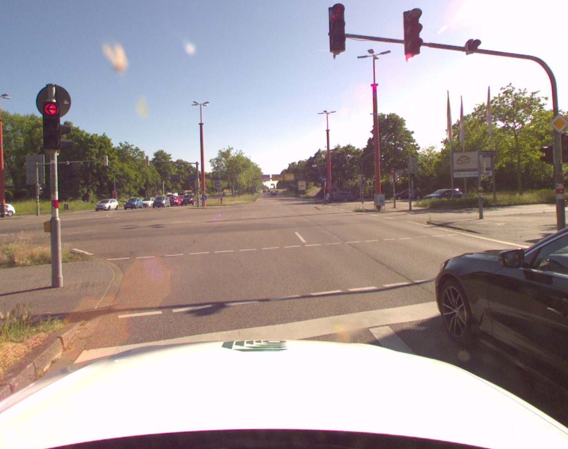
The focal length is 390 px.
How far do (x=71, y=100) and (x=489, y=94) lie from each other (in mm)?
36272

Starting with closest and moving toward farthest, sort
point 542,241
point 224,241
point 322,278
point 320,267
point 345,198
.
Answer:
point 542,241, point 322,278, point 320,267, point 224,241, point 345,198

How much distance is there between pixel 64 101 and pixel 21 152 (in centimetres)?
8008

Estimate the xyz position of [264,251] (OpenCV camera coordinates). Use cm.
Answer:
(-58, 70, 1067)

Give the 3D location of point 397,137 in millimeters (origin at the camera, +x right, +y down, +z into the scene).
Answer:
(18454, -14313, 65966)

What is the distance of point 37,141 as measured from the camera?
7113cm

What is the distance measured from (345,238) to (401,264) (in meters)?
4.87

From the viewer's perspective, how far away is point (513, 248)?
3237 millimetres

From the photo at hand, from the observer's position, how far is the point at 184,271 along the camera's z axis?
792 centimetres

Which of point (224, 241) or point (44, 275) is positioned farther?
point (224, 241)

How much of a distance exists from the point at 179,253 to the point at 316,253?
3648 millimetres

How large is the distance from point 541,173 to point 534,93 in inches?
1876

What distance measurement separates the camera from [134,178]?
74.8 metres

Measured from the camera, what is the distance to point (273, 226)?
59.5 ft

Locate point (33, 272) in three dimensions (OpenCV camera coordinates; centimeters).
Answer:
(-536, 101, 802)

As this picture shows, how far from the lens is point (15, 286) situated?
664cm

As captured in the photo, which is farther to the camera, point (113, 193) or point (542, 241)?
point (113, 193)

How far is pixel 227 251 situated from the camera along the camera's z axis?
35.6ft

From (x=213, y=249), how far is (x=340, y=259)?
3.79 meters

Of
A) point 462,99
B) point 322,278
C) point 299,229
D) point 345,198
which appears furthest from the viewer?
point 345,198

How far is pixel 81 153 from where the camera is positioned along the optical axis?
197 ft

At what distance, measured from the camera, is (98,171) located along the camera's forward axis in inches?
2468

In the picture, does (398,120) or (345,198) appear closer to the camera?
(345,198)
